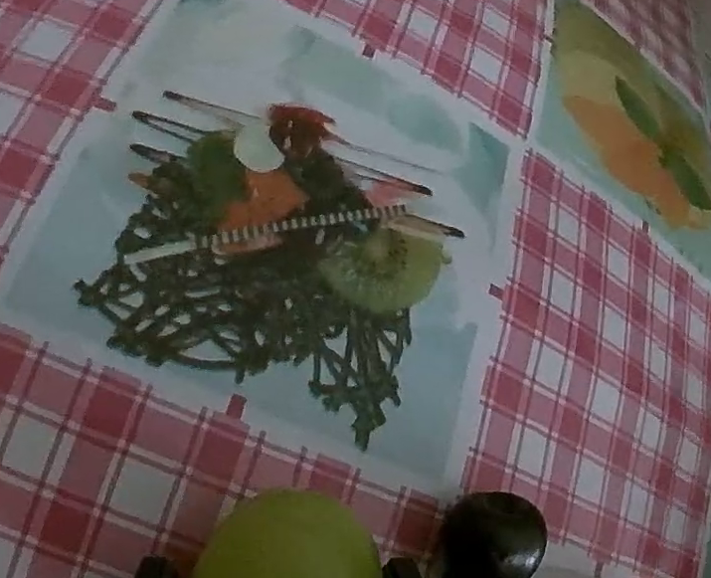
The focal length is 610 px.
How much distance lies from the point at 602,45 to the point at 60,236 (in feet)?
0.802

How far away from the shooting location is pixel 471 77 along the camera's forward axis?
0.202 m

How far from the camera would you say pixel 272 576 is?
0.300ft

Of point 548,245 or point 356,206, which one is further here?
point 548,245

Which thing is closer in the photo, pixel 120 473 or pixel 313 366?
pixel 120 473

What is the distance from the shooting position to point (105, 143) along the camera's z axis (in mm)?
139

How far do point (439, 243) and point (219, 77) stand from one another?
0.076 m

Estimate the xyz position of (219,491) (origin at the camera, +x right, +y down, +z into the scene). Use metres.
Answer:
(-0.029, 0.044, 0.125)

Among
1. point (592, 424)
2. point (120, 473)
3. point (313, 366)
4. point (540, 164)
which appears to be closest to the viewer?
point (120, 473)

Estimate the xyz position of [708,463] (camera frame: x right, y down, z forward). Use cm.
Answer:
(14.1, 6.0, 20.5)

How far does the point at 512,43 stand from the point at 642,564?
0.192 meters

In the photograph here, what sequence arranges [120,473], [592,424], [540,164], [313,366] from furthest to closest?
[540,164], [592,424], [313,366], [120,473]

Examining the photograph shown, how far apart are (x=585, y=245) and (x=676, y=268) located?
0.058m

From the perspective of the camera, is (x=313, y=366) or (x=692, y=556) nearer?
(x=313, y=366)

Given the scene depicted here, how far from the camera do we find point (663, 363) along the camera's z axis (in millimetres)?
205

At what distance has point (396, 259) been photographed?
0.536 feet

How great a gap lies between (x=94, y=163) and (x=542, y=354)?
133 mm

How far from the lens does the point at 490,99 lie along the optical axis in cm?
20.2

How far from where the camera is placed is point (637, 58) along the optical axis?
0.270 meters

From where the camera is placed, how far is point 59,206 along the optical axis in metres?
0.129

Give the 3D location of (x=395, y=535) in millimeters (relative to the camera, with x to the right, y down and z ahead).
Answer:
(11, 59, 139)

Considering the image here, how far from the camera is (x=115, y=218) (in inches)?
5.28

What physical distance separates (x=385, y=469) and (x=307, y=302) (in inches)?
1.75
